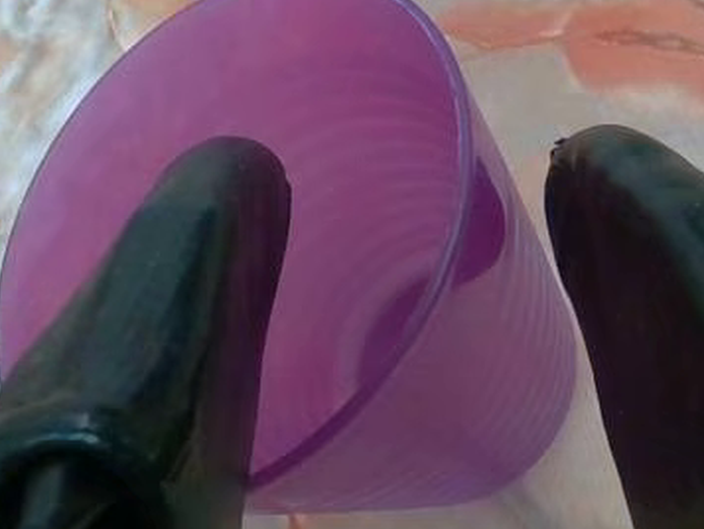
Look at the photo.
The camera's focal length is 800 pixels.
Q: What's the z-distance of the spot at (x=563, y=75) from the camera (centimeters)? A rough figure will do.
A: 19 cm
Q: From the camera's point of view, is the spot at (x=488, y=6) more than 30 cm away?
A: no
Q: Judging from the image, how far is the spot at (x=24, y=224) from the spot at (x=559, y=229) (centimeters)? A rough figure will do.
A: 8 cm
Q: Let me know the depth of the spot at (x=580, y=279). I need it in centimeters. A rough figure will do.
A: 9 cm
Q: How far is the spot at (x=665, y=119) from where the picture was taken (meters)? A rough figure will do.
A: 0.17 m
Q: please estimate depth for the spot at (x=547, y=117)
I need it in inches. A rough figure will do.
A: 7 in
